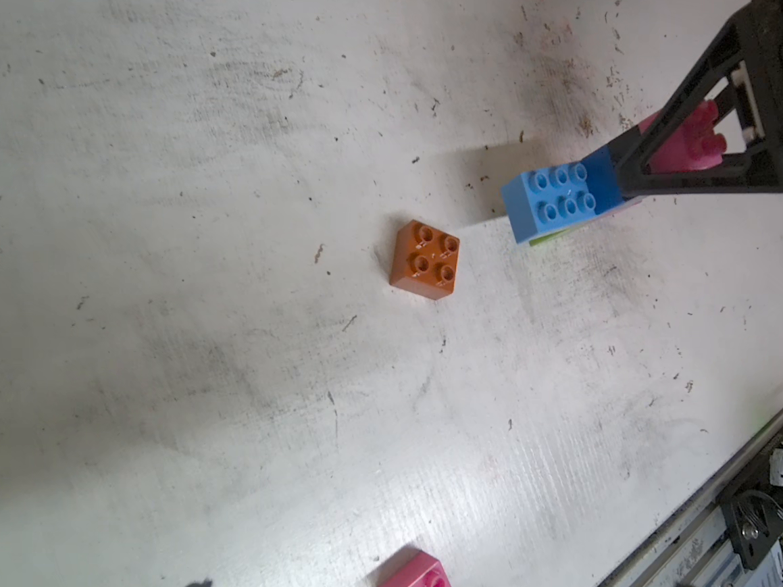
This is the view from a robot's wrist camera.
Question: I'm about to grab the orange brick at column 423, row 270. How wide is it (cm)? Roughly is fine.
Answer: 3 cm

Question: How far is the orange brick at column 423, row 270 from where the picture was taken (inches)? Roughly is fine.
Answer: 10 in

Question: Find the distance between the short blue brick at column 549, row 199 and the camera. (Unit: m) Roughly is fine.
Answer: 0.25 m

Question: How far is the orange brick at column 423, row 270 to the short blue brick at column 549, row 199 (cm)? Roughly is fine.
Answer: 8 cm

